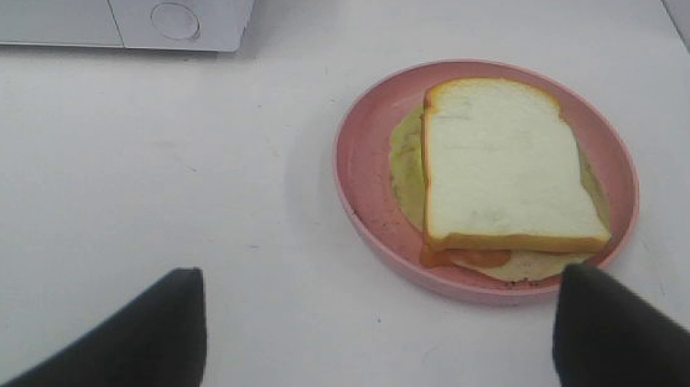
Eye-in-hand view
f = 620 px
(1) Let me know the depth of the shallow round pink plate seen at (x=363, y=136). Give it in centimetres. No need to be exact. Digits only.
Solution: 46
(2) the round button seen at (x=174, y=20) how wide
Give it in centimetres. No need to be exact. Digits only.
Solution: 4
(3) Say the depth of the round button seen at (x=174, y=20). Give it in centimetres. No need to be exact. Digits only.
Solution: 49
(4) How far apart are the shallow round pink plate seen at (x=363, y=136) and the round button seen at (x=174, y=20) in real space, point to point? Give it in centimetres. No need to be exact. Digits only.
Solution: 18
